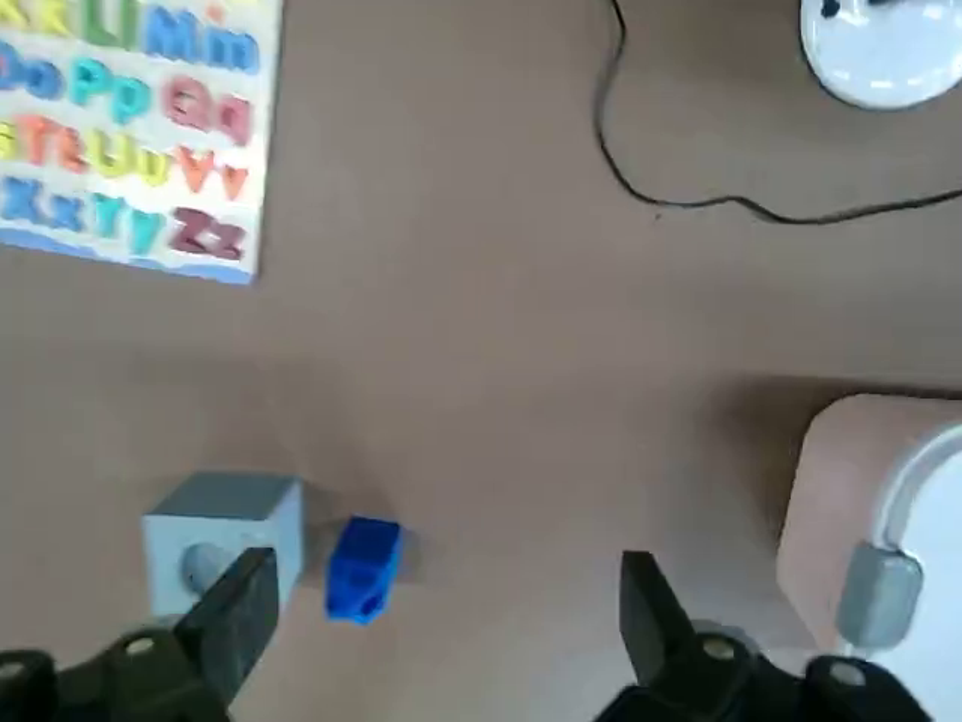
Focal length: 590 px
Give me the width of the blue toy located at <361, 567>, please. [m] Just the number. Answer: 0.055
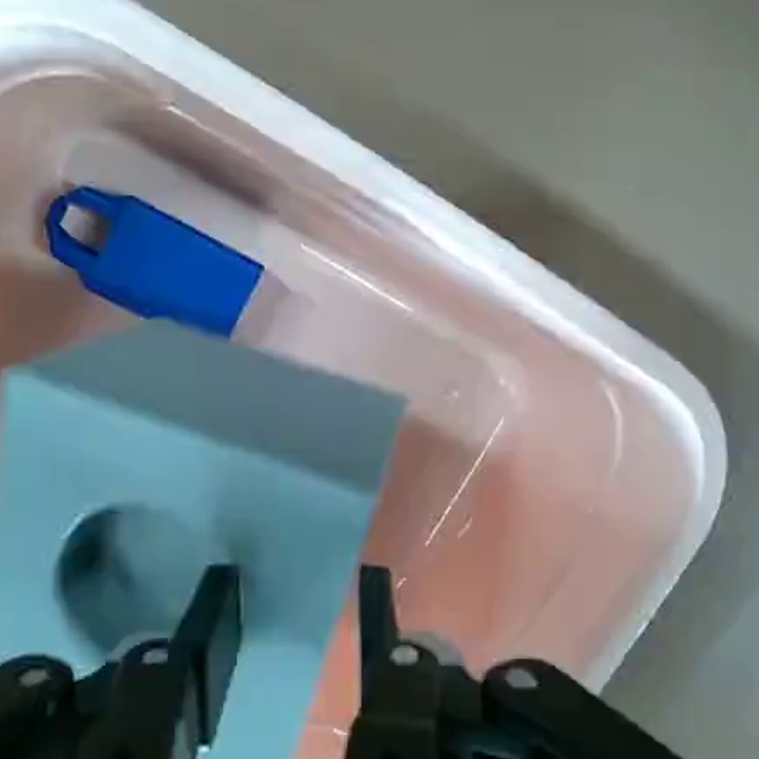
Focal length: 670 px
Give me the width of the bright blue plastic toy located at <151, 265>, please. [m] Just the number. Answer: 0.049
